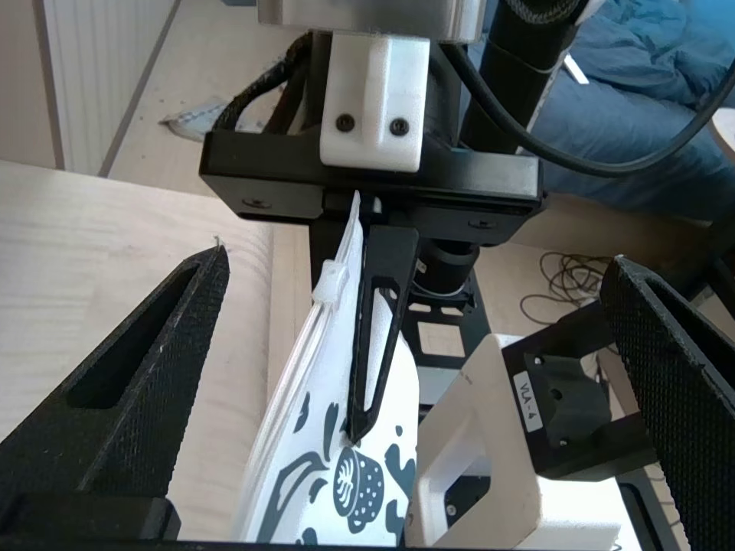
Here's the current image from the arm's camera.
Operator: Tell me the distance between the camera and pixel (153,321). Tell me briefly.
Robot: 3.8 inches from the camera.
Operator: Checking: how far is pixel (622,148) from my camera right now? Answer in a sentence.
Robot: It's about 62.1 inches away.
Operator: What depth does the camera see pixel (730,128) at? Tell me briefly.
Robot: Roughly 46.8 inches from the viewpoint.
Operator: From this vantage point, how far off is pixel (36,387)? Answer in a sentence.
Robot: The depth is 12.2 inches.
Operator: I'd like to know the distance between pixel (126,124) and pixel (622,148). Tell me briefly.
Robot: Close to 62.8 inches.
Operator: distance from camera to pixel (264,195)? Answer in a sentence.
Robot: It's roughly 7.2 inches from the lens.
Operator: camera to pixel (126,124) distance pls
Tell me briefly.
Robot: Around 64.1 inches.
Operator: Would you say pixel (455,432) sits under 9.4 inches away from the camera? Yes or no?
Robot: no
